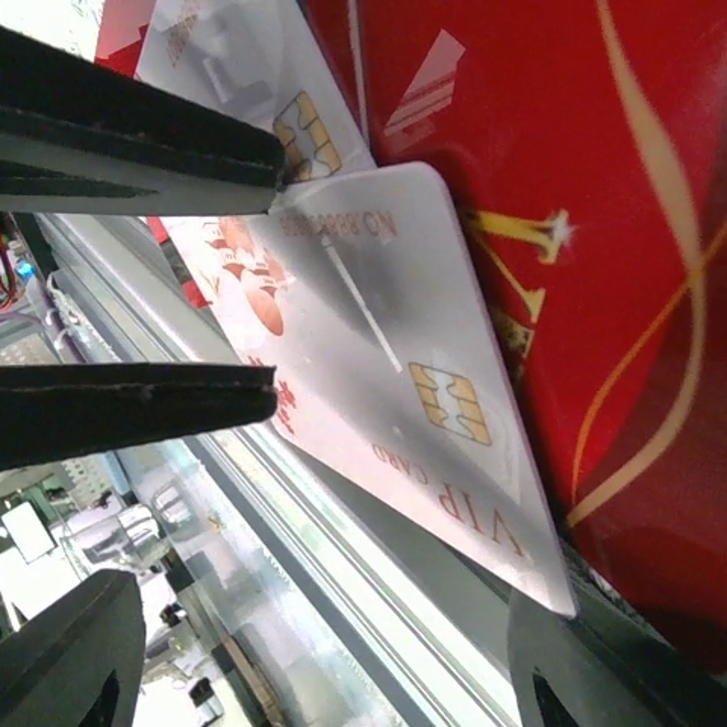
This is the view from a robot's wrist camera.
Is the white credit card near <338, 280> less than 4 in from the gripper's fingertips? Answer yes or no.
Yes
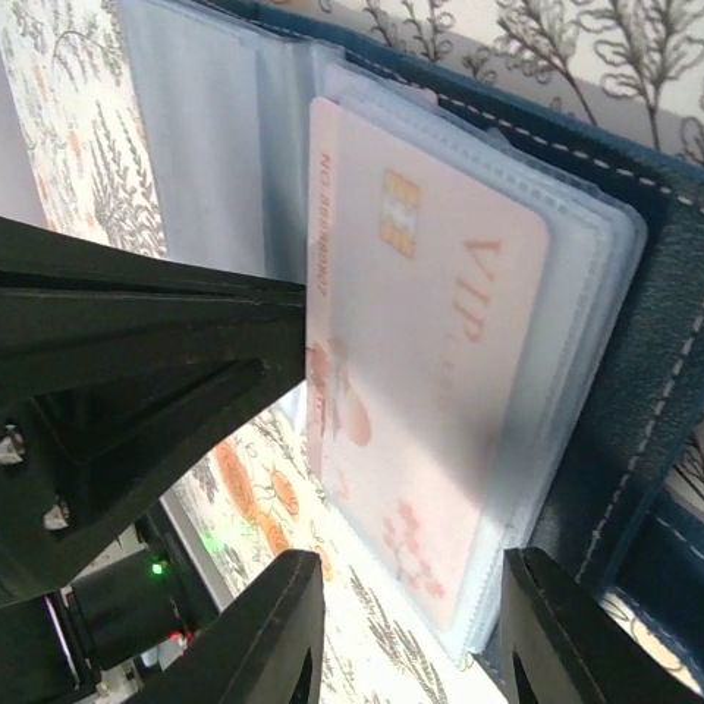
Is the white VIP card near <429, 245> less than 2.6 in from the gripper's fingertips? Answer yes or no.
Yes
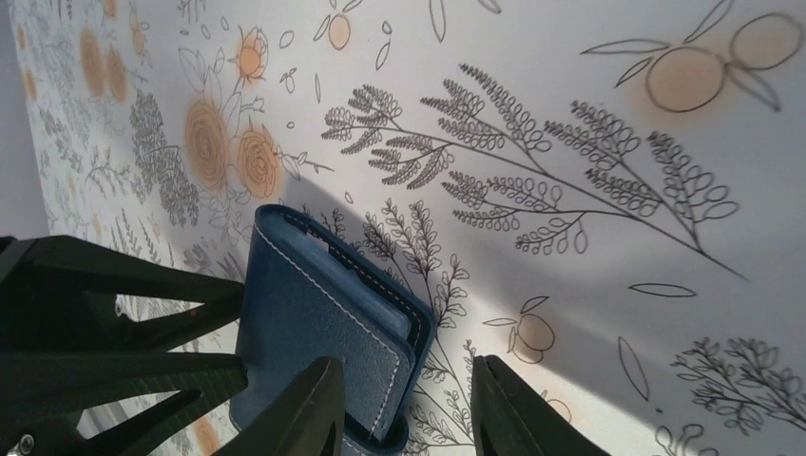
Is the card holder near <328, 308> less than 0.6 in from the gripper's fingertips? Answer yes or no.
No
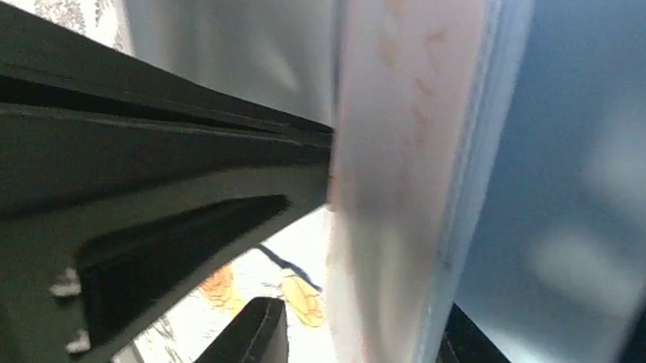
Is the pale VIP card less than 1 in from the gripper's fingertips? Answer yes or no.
No
